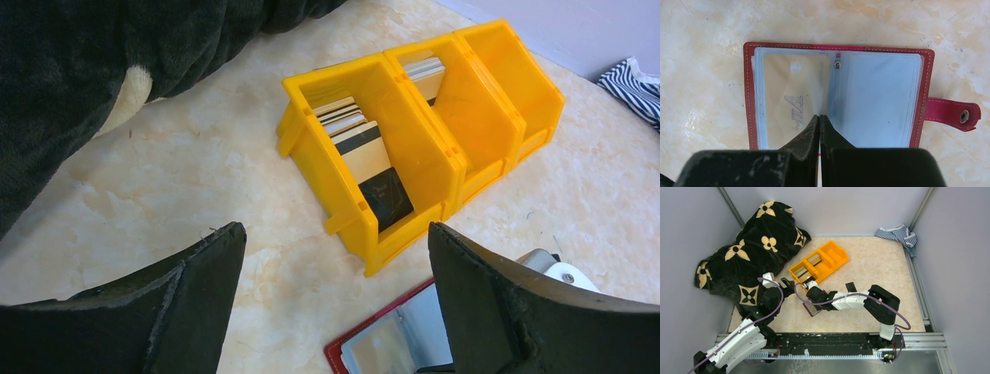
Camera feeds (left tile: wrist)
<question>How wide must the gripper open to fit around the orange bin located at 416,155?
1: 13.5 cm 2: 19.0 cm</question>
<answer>2</answer>
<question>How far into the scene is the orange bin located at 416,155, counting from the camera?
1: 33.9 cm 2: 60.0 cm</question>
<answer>1</answer>
